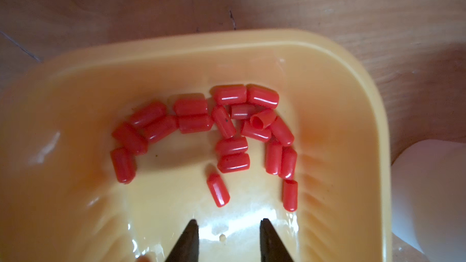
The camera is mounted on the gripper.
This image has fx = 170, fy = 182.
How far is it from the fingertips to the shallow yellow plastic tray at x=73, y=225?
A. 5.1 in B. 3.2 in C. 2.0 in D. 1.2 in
B. 3.2 in

